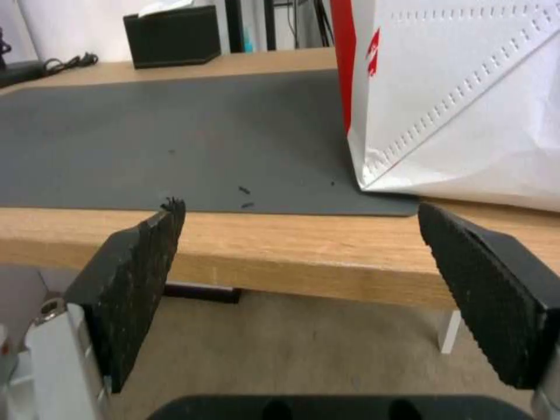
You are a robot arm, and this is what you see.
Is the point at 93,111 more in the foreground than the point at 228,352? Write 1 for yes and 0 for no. 1
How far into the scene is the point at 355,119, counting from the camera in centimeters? 24.6 cm
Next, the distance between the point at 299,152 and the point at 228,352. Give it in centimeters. 94.3 cm
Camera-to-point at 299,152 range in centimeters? 31.7 cm
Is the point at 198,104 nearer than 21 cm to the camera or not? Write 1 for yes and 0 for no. 0
